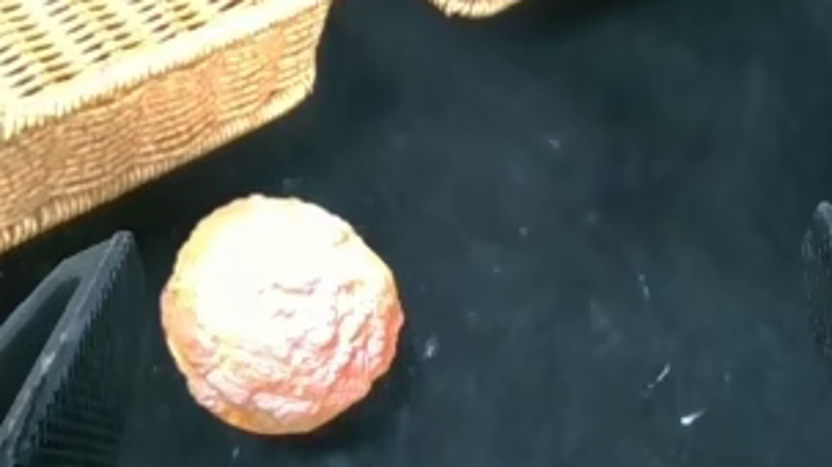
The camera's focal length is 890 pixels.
(1) Centring the brown bread ball at (281, 314) horizontally in the frame: does it need to travel right or left? Format: JSON
Solution: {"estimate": "right"}
(2) With the gripper fingers opening to 4 in, is the brown bread ball at (281, 314) too wide to fit between them? Format: JSON
Solution: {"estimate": false}
